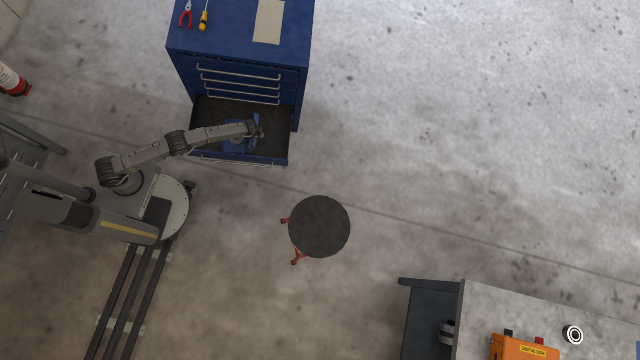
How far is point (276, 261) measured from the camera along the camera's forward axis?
7.628 feet

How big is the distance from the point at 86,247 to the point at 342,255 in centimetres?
170.1

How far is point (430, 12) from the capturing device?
3.048m

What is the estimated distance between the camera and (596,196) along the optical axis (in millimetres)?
2798

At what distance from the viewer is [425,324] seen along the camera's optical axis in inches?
86.50

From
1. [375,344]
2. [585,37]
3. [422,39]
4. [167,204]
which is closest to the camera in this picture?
[167,204]

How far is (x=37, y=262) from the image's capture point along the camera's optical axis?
2.129 metres

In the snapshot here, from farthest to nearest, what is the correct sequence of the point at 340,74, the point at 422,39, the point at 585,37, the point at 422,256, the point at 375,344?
the point at 585,37
the point at 422,39
the point at 340,74
the point at 422,256
the point at 375,344

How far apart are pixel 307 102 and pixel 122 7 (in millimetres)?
1644

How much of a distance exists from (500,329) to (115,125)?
268.5 cm

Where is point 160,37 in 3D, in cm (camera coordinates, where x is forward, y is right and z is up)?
(263.0, -125.2, 111.9)

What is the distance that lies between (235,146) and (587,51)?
3424 mm

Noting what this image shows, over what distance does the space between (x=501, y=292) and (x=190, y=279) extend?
6.024ft

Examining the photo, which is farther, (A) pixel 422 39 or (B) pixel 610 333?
(A) pixel 422 39

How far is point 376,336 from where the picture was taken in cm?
229.0

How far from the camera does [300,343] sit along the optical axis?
221.5 centimetres

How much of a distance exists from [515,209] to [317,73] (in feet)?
6.322

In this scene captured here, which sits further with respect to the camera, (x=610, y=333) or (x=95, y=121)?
(x=95, y=121)

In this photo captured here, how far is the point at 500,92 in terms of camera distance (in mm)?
2931

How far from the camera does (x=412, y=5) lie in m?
3.041

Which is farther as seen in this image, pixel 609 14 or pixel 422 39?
pixel 609 14

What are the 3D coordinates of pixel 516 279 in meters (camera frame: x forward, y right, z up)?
(2.525, 1.481, -0.750)

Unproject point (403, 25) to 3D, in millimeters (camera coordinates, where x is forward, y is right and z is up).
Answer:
(2972, 741, 1370)
